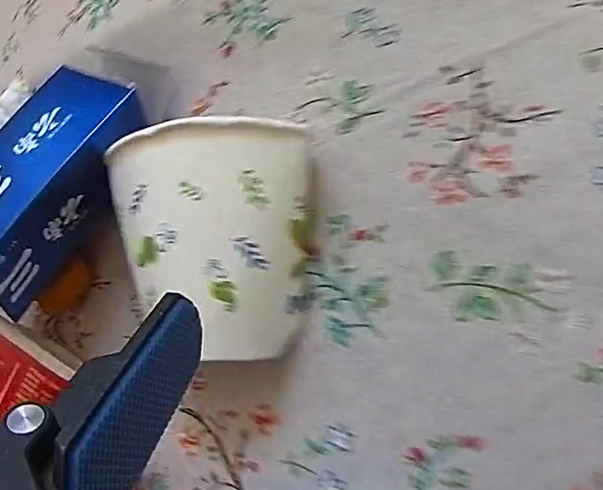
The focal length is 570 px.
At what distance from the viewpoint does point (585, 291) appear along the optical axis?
0.164m

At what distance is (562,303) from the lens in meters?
0.167

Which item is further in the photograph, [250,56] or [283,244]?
[250,56]

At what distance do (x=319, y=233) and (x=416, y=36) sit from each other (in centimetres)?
8.6

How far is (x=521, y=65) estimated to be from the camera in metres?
0.189

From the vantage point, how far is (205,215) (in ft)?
0.615

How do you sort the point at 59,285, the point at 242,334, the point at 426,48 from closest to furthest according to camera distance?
the point at 242,334
the point at 426,48
the point at 59,285

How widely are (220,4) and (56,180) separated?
112 mm

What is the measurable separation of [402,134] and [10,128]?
169 millimetres

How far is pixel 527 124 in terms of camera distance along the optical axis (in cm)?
18.3

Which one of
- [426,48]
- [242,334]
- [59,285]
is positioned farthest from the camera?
[59,285]

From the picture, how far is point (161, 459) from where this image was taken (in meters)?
0.218

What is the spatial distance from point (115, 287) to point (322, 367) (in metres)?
0.105

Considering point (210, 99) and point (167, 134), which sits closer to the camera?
point (167, 134)

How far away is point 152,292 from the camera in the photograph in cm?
19.5

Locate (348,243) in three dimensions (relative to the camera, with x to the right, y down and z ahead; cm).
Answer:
(1.7, -0.1, 20.3)

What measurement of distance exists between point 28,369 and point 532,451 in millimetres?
193

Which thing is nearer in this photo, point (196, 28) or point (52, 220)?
point (52, 220)

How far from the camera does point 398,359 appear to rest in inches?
7.34

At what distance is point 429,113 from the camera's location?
0.657ft

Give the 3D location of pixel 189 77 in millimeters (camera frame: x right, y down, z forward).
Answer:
(-54, -75, 252)

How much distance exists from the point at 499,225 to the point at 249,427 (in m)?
0.116

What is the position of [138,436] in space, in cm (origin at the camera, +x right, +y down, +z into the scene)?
(-2.9, 3.3, 9.1)
